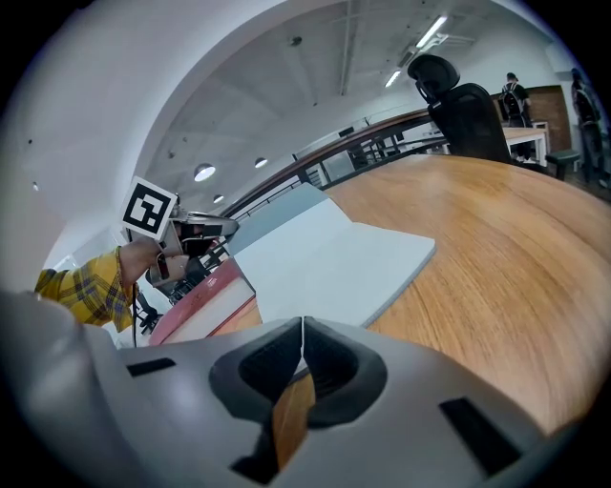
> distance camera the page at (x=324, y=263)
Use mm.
198 mm.
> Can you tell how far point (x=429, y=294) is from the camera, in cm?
9.9 cm.
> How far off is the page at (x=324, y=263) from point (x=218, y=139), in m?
5.010 m.
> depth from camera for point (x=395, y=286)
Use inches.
4.6 in.
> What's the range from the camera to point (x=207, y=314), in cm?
19.0 cm.
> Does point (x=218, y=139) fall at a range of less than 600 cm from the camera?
Yep.
